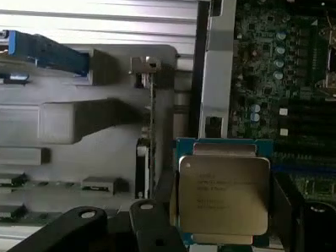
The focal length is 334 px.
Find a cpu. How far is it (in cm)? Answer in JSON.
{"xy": [224, 197], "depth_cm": 13.8}
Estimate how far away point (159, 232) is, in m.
0.088
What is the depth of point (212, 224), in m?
0.138
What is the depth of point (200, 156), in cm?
13.9
